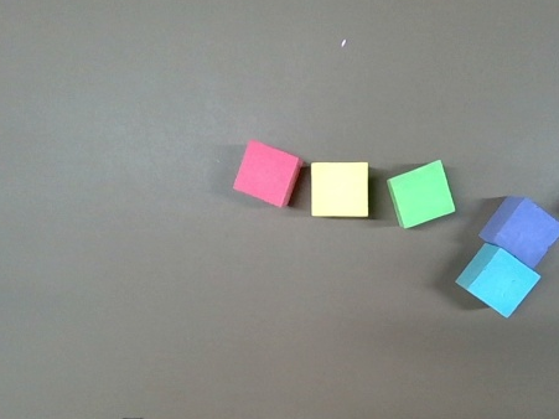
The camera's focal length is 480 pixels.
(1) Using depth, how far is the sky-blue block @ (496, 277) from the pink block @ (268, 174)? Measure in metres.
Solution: About 0.284 metres apart.
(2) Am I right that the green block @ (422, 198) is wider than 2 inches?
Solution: yes
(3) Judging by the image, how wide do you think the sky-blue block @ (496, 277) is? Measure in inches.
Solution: The sky-blue block @ (496, 277): about 2.8 inches.
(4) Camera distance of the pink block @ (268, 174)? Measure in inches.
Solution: The camera is 21.3 inches from the pink block @ (268, 174).
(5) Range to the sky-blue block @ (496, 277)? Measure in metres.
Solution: Roughly 0.548 metres.
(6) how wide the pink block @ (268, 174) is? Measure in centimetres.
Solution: 6.3 centimetres
